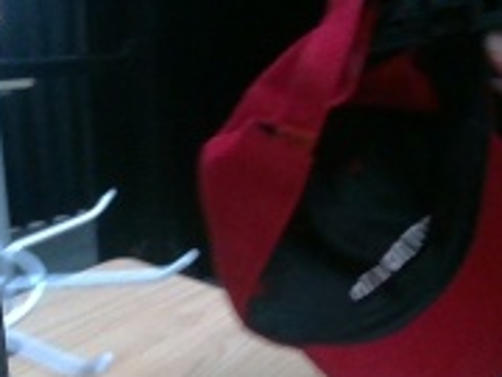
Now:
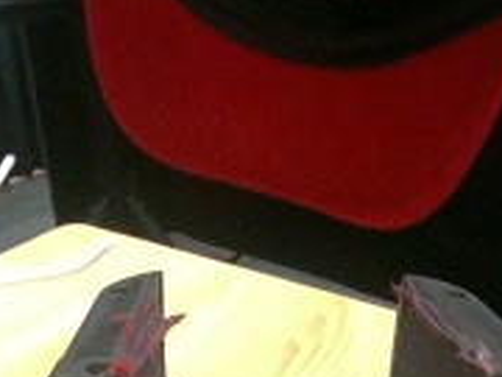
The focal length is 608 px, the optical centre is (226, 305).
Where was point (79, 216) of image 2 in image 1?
[126, 252]
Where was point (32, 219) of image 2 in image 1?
[74, 256]
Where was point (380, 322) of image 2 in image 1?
hidden
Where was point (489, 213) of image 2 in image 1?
out of view
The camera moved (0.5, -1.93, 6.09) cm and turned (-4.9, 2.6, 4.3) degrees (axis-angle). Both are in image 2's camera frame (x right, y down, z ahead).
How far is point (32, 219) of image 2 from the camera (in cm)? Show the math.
Same point in image 1: (74, 256)
Lens distortion: small
Corrected for the turn = (74, 256) rotated by (4.9, -2.6, -4.3) degrees = (37, 215)
Shift in x = 37 − 32 = 5 px, too small to triangulate
Estimated depth ≈ 232.6 cm
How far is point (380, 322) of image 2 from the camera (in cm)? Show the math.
Same point in image 1: hidden, so can't triangulate
Estimated depth ≈ 53.0 cm
